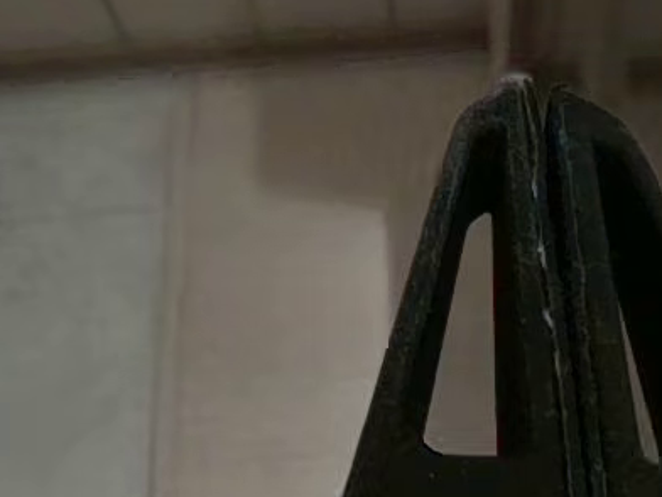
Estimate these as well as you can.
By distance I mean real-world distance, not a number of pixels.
Distance between the spot at column 90, row 315 and the spot at column 326, row 415 please
Use a full sentence. -> The spot at column 326, row 415 lies at a distance from the spot at column 90, row 315 of about 0.32 metres.
In this picture, how far from the camera is the spot at column 73, row 386? Use a full sentence. -> The distance between the lens and the spot at column 73, row 386 is 1.38 metres.
What's the distance from my viewpoint to the spot at column 277, row 17? Use a full sentence. -> From the lens, the spot at column 277, row 17 is about 1.40 metres away.
How much distance separates the camera from the spot at column 59, row 251? Use a full sentence. -> The picture puts the spot at column 59, row 251 at a depth of 1.44 metres.
